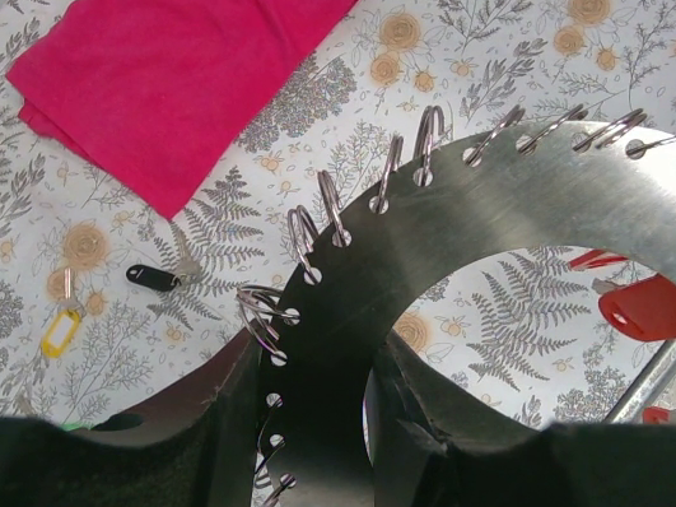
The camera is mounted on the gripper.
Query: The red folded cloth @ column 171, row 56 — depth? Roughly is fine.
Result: 467 mm
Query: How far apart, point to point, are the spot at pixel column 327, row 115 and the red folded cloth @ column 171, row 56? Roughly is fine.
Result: 158 mm
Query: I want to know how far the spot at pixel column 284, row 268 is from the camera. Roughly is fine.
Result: 457 mm
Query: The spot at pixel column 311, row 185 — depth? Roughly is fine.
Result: 467 mm
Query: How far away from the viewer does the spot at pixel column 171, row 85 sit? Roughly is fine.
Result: 463 mm
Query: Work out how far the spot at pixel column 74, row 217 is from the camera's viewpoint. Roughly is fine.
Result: 468 mm
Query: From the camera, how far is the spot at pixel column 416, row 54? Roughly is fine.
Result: 481 mm
